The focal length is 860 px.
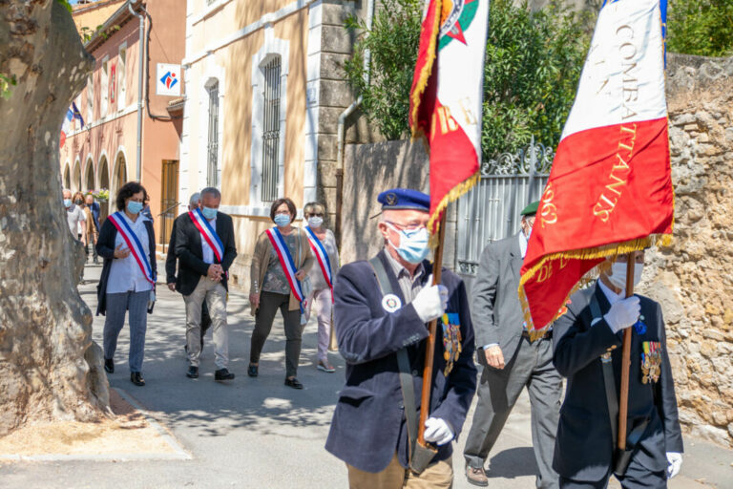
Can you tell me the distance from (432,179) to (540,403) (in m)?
2.51

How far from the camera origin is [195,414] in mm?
7094

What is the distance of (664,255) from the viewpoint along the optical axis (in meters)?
6.82

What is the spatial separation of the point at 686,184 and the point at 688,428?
6.09ft

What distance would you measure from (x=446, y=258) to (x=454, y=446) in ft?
12.4

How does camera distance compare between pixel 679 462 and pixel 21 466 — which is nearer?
pixel 679 462

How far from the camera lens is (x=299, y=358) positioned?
911cm

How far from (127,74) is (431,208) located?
26.0m

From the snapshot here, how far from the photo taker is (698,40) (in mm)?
11109

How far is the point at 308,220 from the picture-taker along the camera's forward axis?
952cm

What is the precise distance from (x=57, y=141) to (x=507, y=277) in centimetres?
346

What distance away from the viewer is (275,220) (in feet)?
28.1

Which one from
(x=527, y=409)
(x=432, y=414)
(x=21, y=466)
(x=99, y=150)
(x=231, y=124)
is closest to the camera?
(x=432, y=414)

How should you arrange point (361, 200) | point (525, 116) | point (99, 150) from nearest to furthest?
point (525, 116), point (361, 200), point (99, 150)

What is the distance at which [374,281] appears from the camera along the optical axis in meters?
3.47

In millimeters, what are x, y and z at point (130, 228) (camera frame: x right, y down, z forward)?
(-2263, -151, 8227)

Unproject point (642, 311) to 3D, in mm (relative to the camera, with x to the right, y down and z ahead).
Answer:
(1247, 304, 3875)

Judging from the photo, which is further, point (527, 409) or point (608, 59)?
point (527, 409)

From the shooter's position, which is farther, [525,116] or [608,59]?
[525,116]

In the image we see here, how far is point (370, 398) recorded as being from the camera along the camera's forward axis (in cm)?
340

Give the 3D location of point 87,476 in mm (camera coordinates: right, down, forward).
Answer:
(-1741, 1443, 5355)

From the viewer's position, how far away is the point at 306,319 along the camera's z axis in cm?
884

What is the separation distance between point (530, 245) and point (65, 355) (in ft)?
12.8
